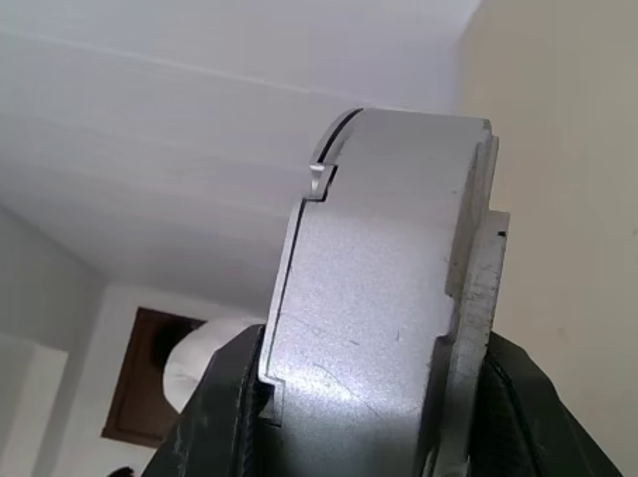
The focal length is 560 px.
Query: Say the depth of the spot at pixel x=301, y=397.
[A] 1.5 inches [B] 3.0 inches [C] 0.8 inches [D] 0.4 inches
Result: B
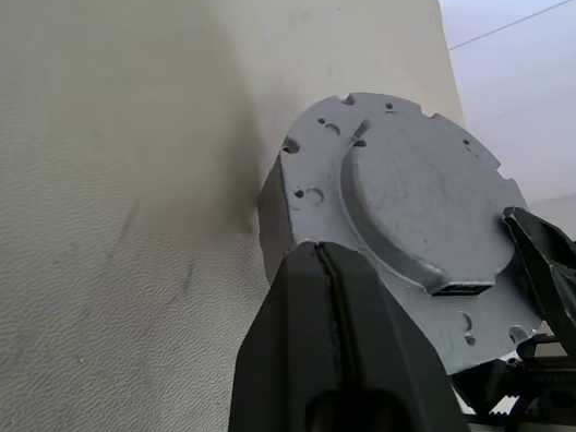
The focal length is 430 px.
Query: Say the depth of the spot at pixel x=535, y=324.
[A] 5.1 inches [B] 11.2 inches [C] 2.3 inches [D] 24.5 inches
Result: A
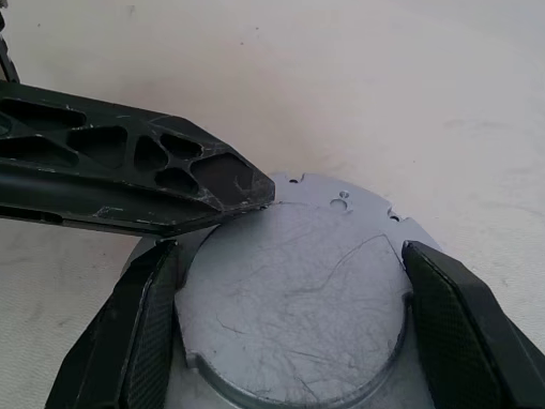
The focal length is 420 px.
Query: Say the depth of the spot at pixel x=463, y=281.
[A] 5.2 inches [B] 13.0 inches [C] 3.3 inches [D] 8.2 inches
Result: C
